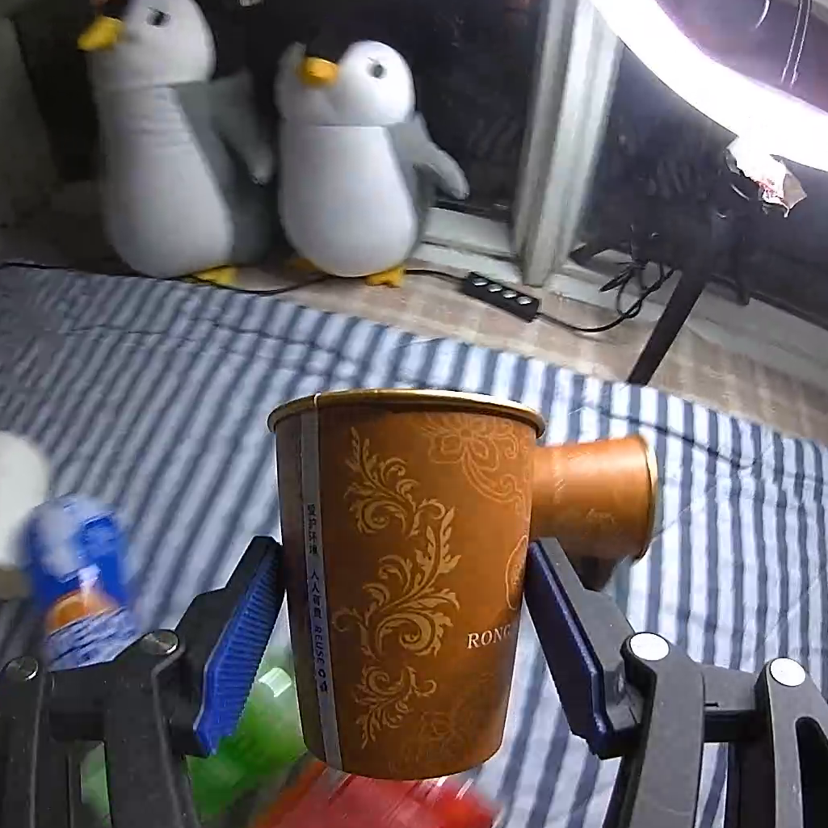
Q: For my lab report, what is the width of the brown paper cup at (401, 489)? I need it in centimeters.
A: approx. 4.9 centimeters
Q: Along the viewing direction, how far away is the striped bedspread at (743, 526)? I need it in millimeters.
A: approx. 273 millimeters
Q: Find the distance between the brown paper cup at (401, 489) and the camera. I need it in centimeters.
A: approx. 8.8 centimeters
